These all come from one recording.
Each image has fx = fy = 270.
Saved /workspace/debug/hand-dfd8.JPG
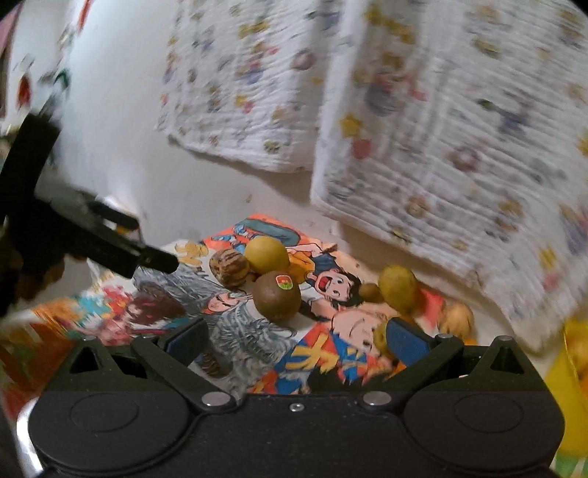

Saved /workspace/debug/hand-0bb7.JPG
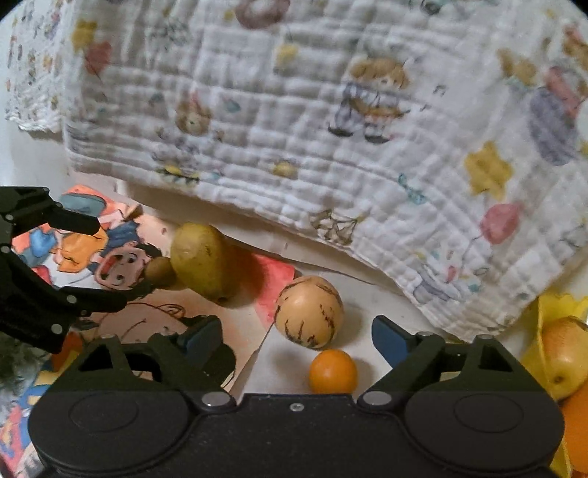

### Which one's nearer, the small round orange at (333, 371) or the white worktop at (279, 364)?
The small round orange, by the look of it.

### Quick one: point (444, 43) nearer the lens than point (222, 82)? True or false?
true

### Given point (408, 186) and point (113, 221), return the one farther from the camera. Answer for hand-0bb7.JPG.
Probably point (113, 221).

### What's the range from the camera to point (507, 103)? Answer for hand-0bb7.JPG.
Around 94 millimeters.

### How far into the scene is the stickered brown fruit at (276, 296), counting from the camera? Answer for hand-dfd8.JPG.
About 304 millimeters.

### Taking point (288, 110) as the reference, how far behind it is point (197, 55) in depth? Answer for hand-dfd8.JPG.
It's 82 millimeters farther away.

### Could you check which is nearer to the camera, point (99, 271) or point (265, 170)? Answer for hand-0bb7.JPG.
It's point (265, 170).

